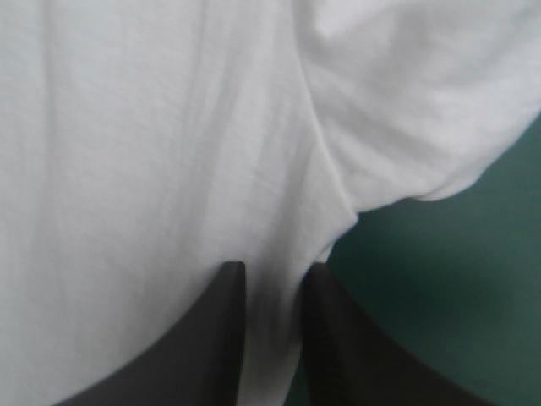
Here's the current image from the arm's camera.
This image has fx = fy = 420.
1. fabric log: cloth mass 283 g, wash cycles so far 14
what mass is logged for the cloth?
283 g
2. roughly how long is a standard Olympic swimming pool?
50 metres
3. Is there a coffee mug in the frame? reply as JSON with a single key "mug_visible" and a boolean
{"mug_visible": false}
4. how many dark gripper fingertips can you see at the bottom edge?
There are two dark fingertips.
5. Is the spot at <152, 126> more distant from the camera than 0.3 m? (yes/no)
no
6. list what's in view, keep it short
white fabric, dark gripper fingers, dark green background
